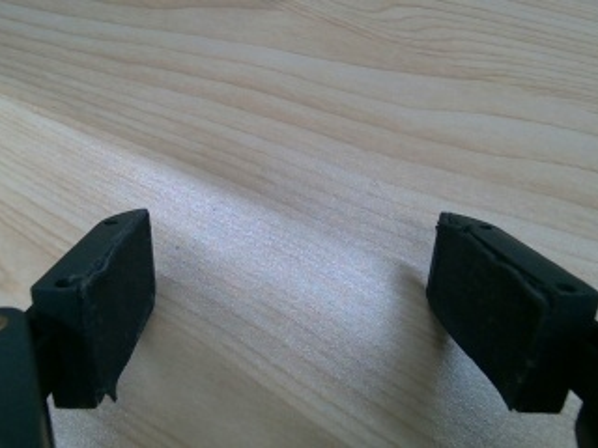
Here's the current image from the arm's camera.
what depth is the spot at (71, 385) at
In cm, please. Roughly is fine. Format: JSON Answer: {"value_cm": 6}
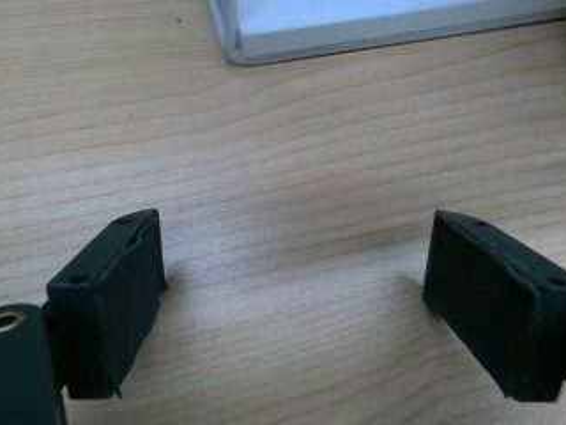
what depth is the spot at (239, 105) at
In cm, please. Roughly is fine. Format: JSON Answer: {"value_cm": 14}
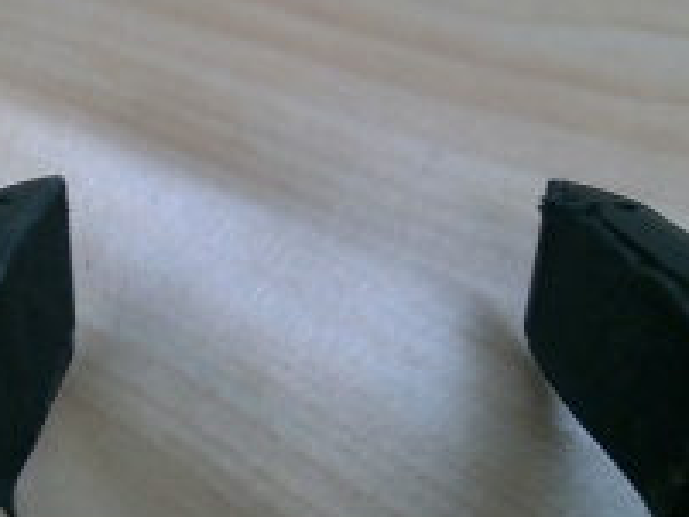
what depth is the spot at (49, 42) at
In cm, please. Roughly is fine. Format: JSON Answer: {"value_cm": 13}
